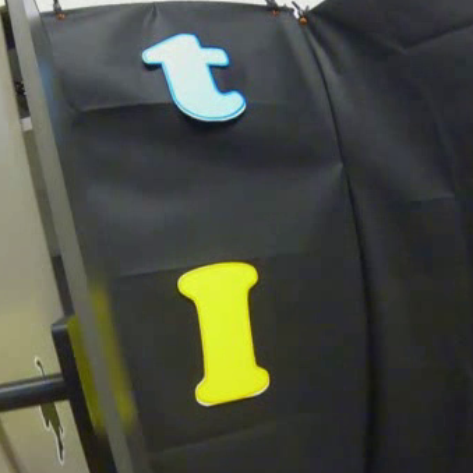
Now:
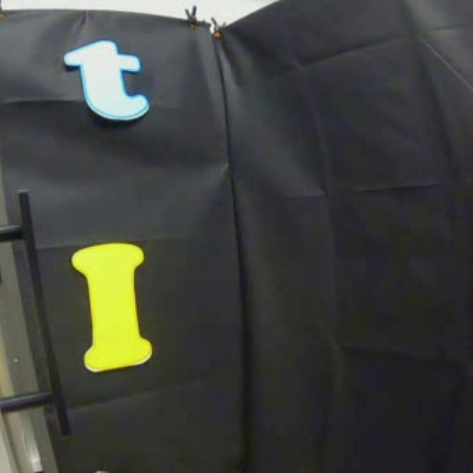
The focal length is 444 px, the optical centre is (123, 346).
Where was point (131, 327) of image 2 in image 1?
[247, 355]
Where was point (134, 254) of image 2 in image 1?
[247, 274]
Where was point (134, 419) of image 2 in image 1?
[249, 456]
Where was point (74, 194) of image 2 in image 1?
[175, 209]
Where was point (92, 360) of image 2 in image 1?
[204, 393]
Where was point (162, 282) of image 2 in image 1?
[279, 304]
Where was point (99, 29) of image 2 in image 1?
[174, 22]
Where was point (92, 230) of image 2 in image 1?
[199, 249]
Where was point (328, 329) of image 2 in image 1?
[461, 354]
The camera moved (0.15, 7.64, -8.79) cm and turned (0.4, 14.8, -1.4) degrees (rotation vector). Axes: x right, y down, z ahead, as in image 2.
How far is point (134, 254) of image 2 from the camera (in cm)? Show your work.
Same point in image 1: (247, 274)
Lens distortion: too large to triangulate
Depth ≈ 91.5 cm
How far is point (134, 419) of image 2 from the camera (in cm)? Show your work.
Same point in image 1: (249, 456)
Lens distortion: too large to triangulate
Depth ≈ 97.9 cm
